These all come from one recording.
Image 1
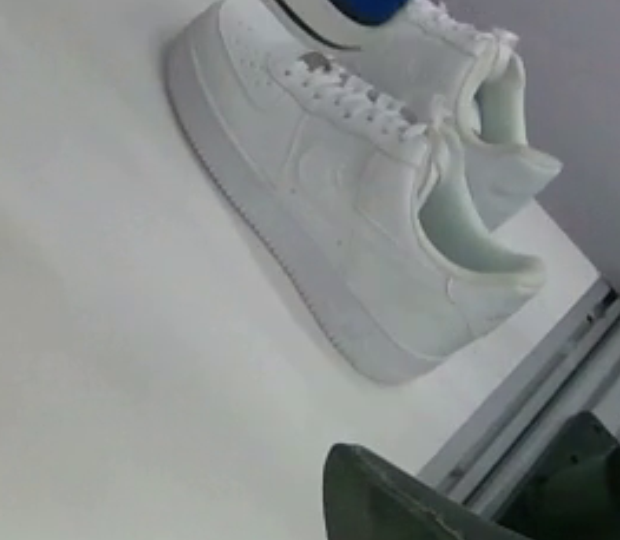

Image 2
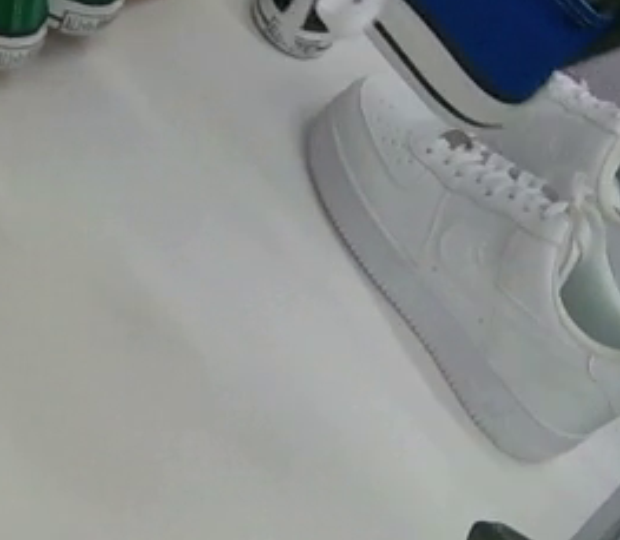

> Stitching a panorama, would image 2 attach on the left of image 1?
yes
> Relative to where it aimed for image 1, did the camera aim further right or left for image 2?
left
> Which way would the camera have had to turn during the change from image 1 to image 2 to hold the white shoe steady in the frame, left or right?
right
